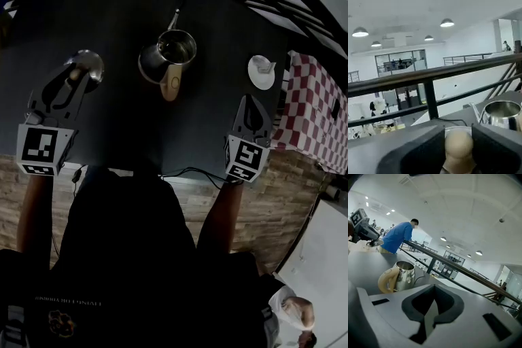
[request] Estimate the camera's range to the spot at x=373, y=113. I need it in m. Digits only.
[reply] 6.94
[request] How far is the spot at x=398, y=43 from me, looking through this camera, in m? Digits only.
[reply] 6.12
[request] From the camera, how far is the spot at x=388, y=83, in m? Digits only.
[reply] 0.67
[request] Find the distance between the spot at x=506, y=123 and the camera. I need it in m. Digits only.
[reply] 0.25
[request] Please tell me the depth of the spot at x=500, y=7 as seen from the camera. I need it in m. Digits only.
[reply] 2.77
